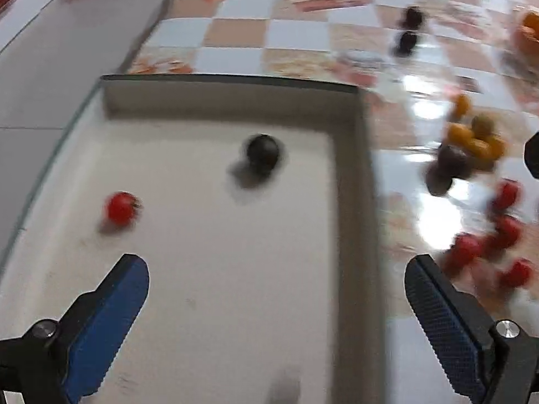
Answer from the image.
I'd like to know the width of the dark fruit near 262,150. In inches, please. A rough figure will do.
1
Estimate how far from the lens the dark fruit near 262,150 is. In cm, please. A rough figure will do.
21
